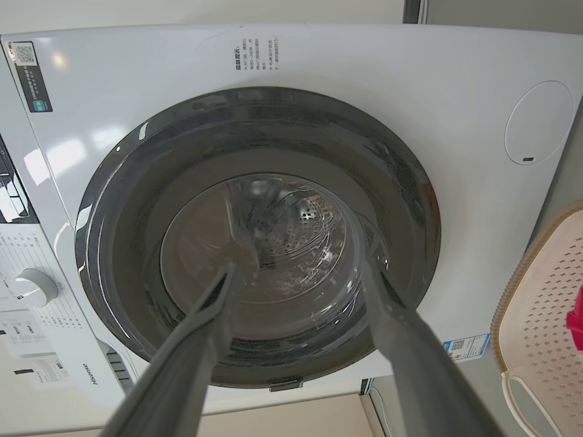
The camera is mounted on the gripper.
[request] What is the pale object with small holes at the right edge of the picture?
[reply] It is a basket with a tan rim.
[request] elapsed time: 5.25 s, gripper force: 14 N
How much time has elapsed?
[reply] The elapsed time is 5.25 s.
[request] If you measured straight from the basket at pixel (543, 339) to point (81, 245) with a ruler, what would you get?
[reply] It's about 621 millimetres.
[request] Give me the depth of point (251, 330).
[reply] It's 506 millimetres away.
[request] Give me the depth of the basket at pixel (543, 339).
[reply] It's 400 millimetres away.
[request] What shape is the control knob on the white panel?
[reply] Round
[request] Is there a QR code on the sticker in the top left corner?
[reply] Yes, the dark sticker there has a QR code on it.
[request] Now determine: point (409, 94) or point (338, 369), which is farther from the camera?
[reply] Point (338, 369) is the farther one.
